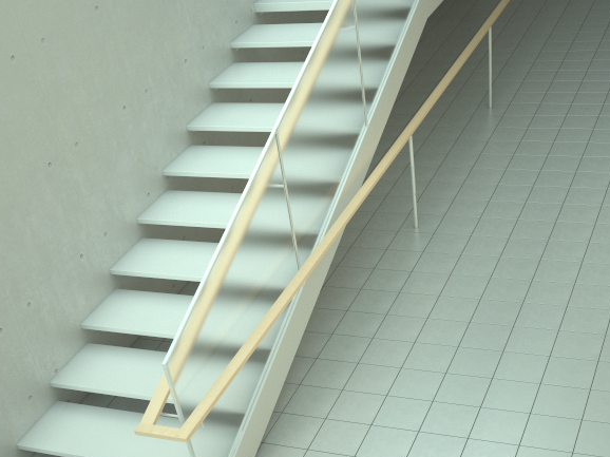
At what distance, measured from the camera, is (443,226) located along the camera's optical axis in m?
8.04

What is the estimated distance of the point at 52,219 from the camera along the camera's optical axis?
621 cm

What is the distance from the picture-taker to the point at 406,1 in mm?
7815

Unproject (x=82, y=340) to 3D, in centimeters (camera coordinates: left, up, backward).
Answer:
(159, -79, -649)

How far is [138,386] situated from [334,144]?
2.14 meters

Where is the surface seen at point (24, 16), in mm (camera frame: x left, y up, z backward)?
(1683, 1210, -6029)

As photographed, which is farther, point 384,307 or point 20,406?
point 384,307

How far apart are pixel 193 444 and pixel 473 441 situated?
5.79ft

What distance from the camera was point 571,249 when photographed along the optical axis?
290 inches

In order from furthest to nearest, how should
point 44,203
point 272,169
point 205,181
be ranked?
point 205,181
point 44,203
point 272,169

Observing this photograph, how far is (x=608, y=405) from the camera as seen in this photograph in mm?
5562

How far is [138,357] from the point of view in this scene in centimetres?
626

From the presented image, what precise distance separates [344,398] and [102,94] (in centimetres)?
269

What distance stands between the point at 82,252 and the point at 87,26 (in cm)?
145

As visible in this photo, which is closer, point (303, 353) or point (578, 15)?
point (303, 353)

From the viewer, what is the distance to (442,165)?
915 centimetres

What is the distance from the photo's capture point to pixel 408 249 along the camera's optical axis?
7.76 meters

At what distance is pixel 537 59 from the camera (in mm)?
11357

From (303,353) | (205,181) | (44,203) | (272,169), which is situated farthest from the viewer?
(205,181)

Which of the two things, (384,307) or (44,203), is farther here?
(384,307)

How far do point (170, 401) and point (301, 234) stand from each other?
54.7 inches

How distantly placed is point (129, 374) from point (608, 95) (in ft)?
20.9

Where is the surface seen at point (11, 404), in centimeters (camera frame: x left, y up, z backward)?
(191, -112, -579)
